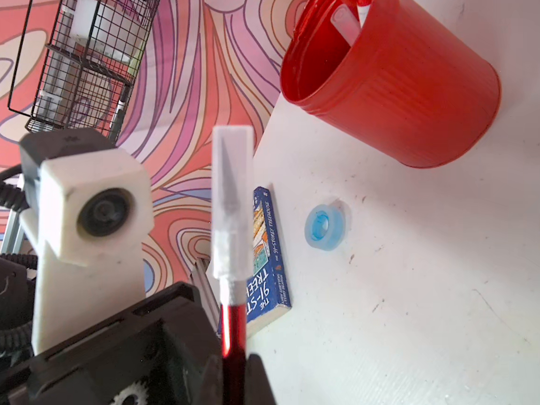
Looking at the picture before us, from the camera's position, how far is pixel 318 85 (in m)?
0.30

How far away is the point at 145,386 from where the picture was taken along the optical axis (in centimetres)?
14.2

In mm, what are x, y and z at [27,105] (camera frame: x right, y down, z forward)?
(-413, -155, 492)

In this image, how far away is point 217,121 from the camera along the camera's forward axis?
2.112ft

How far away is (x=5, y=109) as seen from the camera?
18.97 inches

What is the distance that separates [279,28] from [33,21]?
434 millimetres

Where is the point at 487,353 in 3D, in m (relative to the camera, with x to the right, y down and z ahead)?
(0.153, 0.100, 0.245)

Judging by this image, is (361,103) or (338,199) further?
(338,199)

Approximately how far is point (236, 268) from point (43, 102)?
0.55 meters

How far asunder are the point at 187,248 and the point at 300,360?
16.02 inches

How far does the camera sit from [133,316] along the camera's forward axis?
0.469 feet

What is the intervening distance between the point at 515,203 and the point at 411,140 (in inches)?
3.28

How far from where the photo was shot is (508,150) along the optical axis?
0.27 meters

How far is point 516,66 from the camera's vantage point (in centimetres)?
27.9

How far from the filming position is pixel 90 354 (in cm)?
12.1

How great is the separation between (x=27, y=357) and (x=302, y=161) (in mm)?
411

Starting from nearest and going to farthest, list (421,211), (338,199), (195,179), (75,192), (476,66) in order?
(75,192) → (476,66) → (421,211) → (338,199) → (195,179)

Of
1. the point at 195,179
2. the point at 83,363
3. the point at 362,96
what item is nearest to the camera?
the point at 83,363

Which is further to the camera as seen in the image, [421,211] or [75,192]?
[421,211]

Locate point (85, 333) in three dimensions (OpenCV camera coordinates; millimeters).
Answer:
(-82, 54, 133)

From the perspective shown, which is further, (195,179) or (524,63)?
(195,179)

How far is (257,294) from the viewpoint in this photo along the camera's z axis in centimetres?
45.1

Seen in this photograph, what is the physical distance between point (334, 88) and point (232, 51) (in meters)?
0.45
